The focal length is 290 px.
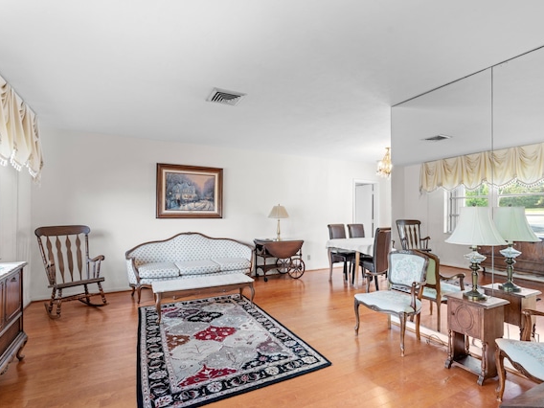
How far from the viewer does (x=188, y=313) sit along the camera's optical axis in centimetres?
333

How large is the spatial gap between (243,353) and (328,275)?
3248 mm

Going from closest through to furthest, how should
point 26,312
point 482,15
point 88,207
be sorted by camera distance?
1. point 482,15
2. point 26,312
3. point 88,207

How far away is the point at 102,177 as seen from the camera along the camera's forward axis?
4180 mm

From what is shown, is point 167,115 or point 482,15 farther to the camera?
point 167,115

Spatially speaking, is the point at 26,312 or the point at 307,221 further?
the point at 307,221

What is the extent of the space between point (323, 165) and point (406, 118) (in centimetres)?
296

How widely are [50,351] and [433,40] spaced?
3.70 metres

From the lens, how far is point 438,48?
197 cm

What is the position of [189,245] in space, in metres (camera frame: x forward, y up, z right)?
(4.62, -0.66, -1.30)

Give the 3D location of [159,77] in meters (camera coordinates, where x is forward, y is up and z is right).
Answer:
(2.39, 1.03, -0.92)

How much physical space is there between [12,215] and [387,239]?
15.3ft

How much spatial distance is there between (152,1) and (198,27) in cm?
29

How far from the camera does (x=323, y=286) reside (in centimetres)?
455

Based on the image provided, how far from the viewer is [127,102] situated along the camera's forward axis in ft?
9.64

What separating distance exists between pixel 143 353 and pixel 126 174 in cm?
276

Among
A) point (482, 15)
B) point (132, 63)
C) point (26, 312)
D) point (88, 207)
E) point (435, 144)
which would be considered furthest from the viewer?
point (88, 207)

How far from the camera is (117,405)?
177 cm

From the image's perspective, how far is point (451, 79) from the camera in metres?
2.46

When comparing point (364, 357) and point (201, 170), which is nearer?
point (364, 357)

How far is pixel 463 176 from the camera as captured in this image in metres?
2.55

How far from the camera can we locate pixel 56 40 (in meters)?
1.87

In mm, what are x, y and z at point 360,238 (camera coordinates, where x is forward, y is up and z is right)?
(5375, -641, 1623)
